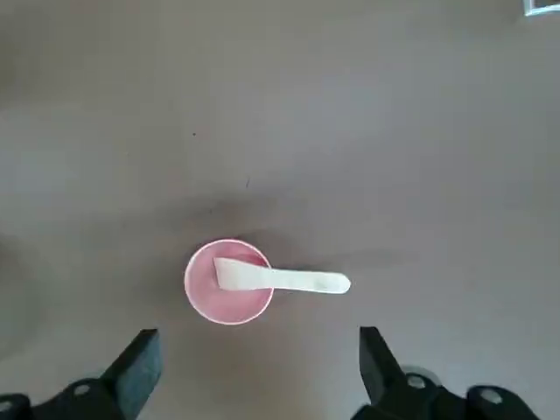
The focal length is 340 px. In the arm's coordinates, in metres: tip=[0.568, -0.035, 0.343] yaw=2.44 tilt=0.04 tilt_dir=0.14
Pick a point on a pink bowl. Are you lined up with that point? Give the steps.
Pink bowl: pixel (222, 306)
Where the gripper would land: (281, 215)
Gap right in the picture ~ -0.084 m
Gap up in the picture ~ -0.123 m
Picture right, in the arm's axes = (cos(yaw), sin(yaw)) = (cos(2.44), sin(2.44)) = (-0.764, 0.645)
Picture up, in the arm's axes = (-sin(yaw), cos(yaw)) = (-0.645, -0.764)
Move = gap right * picture right + gap up * picture up = -0.084 * (-0.764, 0.645) + (-0.123) * (-0.645, -0.764) = (0.144, 0.040) m
Target = tip + move = (0.568, -0.035) + (0.144, 0.040) = (0.712, 0.005) m
Distance to move = sqrt(0.144**2 + 0.040**2) = 0.149 m
Lined up (within 0.02 m)? 0.149 >= 0.02, so no
